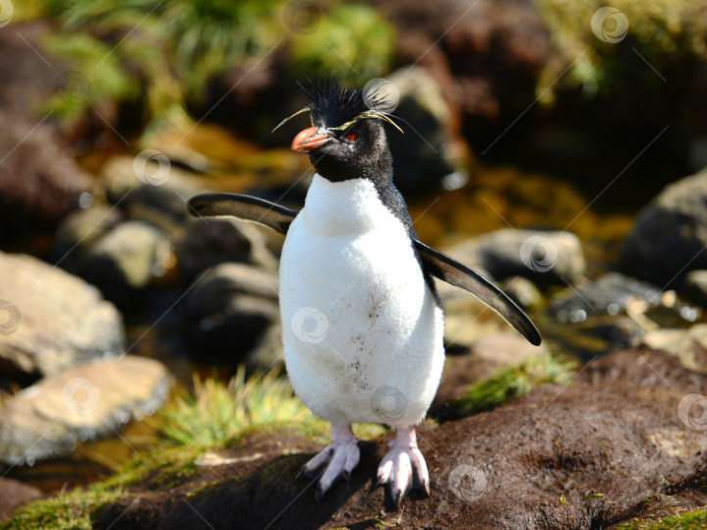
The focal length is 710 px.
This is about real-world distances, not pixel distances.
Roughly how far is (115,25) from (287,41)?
301 cm

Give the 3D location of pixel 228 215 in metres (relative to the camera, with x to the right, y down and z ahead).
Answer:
(-0.76, -0.30, 4.37)

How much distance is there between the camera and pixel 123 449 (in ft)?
21.3

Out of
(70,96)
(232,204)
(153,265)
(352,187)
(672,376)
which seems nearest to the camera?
(352,187)

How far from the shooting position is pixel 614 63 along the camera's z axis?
1149cm

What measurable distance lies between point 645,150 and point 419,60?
13.2 feet

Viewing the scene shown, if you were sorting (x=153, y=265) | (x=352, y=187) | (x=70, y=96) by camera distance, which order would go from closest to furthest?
(x=352, y=187), (x=153, y=265), (x=70, y=96)

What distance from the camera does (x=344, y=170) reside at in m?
3.29

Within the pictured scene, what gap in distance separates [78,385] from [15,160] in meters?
4.57

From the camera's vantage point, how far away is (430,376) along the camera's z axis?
147 inches

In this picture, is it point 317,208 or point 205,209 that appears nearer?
point 317,208

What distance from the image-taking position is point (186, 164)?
35.9ft

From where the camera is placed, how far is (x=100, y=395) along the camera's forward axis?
6808mm

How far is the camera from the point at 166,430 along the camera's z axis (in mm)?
5950

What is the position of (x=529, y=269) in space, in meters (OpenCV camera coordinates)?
(2.14, 0.06, 8.64)

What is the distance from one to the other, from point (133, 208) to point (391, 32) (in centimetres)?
542

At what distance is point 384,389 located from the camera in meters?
3.62

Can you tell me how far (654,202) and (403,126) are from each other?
12.2ft

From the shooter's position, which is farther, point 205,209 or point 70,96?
point 70,96

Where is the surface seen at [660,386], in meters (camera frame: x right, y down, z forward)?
(2.14, 0.85, 4.93)

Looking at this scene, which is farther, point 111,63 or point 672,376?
point 111,63

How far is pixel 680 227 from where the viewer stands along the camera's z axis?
8077 millimetres

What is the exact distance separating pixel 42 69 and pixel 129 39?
1537mm
